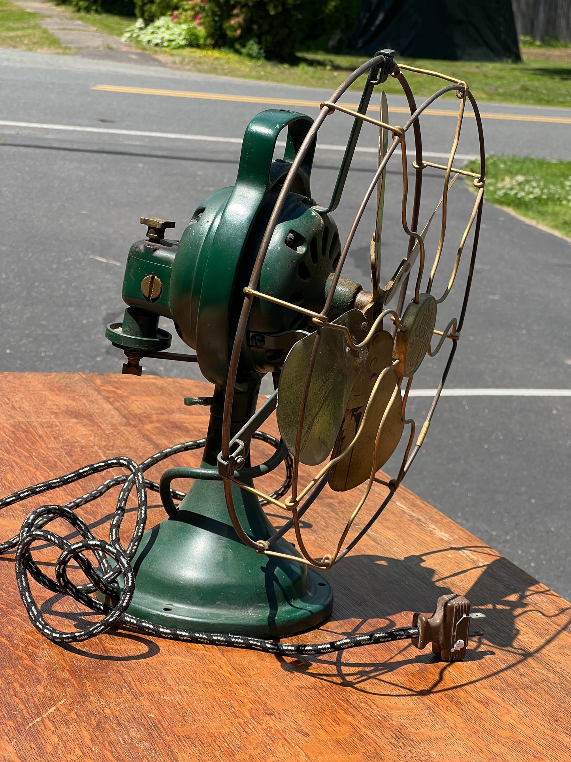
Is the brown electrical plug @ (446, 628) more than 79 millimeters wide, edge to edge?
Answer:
no
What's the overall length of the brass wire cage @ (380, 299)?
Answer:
294 millimeters
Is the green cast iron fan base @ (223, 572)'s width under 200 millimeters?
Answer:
yes
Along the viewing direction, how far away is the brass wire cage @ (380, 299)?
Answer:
805 millimeters
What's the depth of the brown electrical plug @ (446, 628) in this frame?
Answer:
845 millimeters
